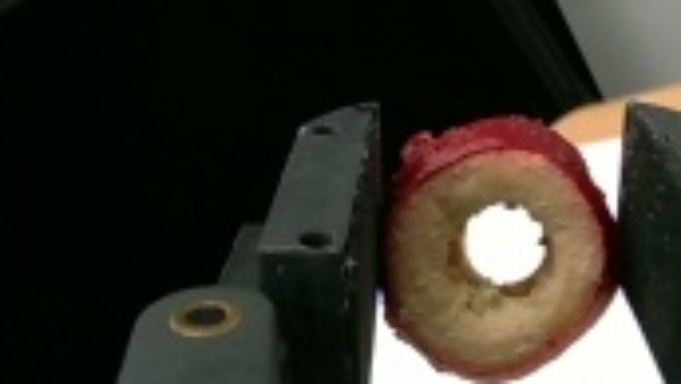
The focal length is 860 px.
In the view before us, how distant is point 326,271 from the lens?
7.4 centimetres

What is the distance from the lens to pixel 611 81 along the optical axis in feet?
6.073

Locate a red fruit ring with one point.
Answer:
[496,243]

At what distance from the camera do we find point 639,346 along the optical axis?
0.325m

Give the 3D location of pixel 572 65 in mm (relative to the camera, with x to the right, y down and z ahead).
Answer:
(441, -240, 1582)

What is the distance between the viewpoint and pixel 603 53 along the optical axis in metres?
1.828

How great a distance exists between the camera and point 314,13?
1.519 m

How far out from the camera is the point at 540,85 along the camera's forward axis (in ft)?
5.064

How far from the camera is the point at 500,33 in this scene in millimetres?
1529

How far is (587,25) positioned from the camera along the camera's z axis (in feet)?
5.965
